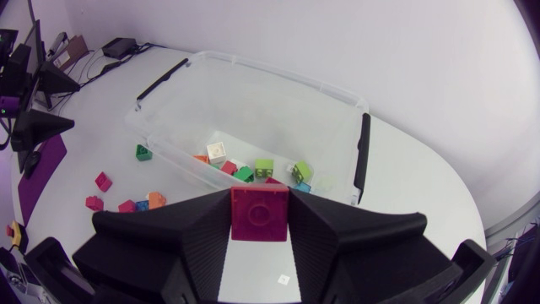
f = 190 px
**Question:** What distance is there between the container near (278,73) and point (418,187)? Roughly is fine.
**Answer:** 42 centimeters

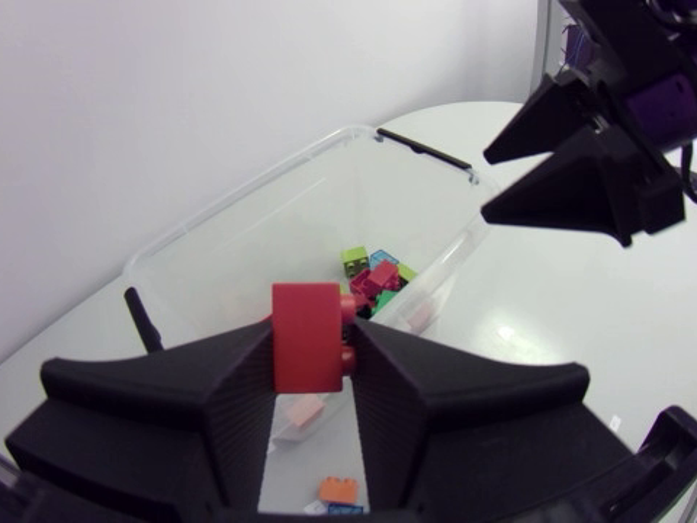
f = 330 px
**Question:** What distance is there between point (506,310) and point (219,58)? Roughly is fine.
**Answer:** 53 centimeters

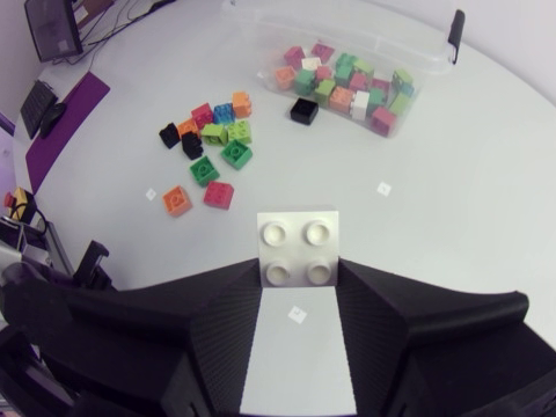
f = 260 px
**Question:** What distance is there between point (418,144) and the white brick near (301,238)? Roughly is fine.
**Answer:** 33 centimeters

